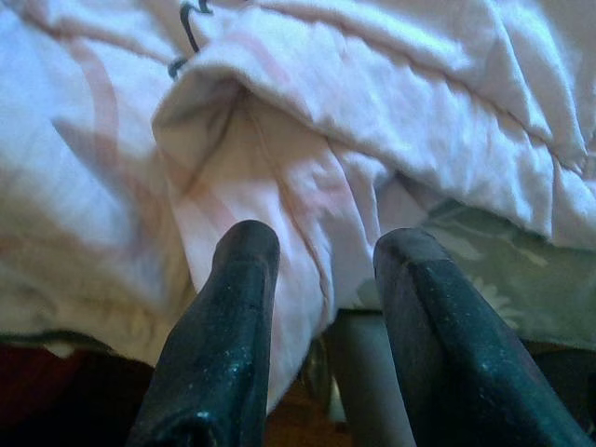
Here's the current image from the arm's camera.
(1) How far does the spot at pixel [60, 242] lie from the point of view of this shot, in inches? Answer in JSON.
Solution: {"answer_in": 6.8}
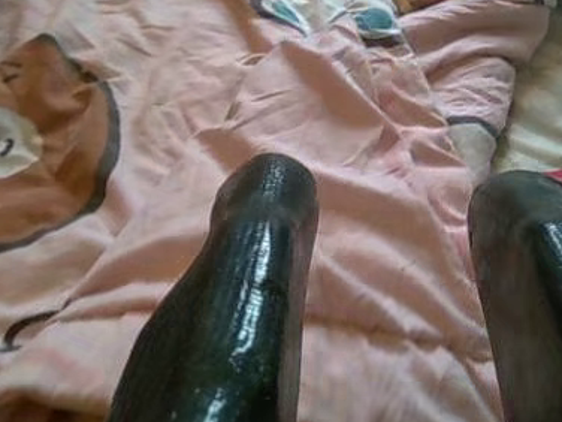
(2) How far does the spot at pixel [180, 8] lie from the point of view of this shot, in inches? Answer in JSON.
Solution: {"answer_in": 21.1}
